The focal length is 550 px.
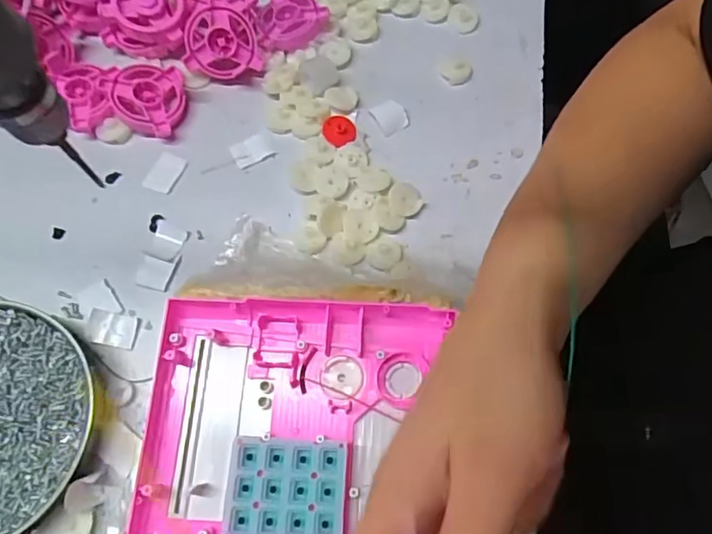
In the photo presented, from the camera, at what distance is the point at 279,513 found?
279 mm

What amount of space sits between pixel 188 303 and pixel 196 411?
2.34 inches

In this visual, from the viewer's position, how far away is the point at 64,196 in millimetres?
392

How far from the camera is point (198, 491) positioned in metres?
0.29

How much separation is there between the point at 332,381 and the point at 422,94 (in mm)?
226

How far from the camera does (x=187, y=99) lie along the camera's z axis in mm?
411

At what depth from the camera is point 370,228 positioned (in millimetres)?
367

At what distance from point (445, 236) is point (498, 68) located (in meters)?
0.14

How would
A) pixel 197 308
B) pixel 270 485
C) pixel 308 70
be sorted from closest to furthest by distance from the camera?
1. pixel 270 485
2. pixel 197 308
3. pixel 308 70

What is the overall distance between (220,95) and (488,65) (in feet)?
0.66

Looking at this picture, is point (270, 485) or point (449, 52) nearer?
point (270, 485)

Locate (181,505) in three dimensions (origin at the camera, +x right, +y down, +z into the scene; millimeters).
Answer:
(-89, 123, 291)

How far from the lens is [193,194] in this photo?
38.6cm

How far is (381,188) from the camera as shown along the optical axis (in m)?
0.38

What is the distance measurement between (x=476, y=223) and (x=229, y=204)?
169 millimetres

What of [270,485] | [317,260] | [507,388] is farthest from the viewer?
[317,260]

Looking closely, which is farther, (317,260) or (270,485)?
(317,260)

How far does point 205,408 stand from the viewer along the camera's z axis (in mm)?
309

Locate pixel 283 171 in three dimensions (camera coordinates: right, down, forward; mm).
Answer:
(-49, -66, 384)

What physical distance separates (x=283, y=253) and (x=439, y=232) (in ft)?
0.34

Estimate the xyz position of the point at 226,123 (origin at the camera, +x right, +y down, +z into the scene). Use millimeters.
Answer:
(-92, -104, 405)

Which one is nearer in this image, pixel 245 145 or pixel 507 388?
pixel 507 388

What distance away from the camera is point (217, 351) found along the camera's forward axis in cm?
31.6
